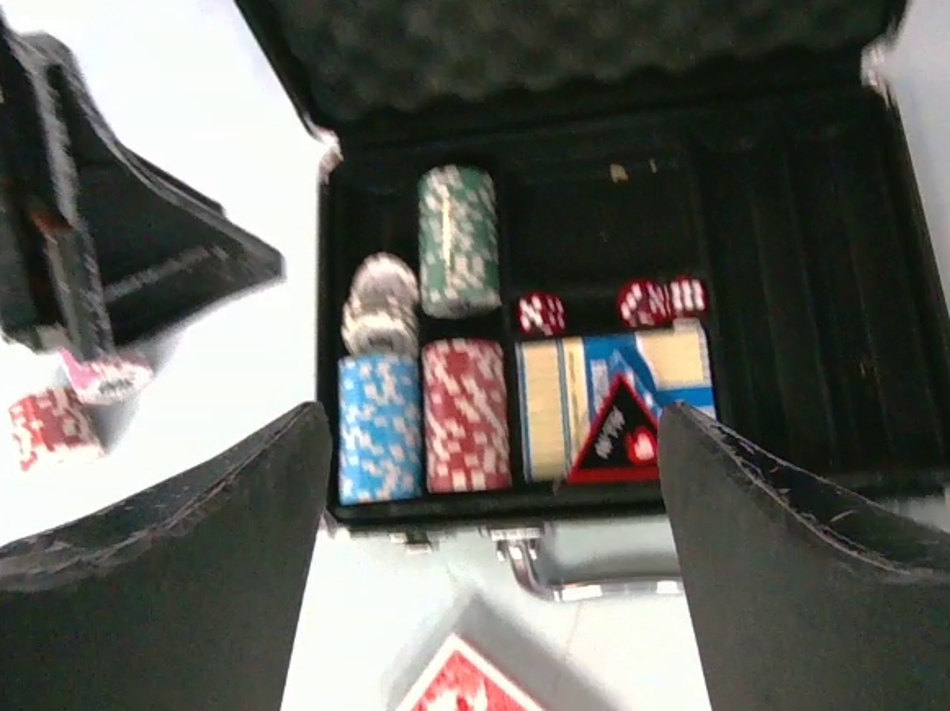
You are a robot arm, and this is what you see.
How far laterally do the gripper fingers have to travel to be aligned with the case located at [576, 64]? A rough figure will do.
Answer: 4 centimeters right
Could you estimate how far the red-backed card deck located at [465, 693] is from the fingertips of the gripper? A rough figure will do.
Answer: 23 centimeters
How far forward must the end effector still travel before its fingertips draw level with the case located at [576, 64]? A rough figure will do.
Answer: 25 centimeters
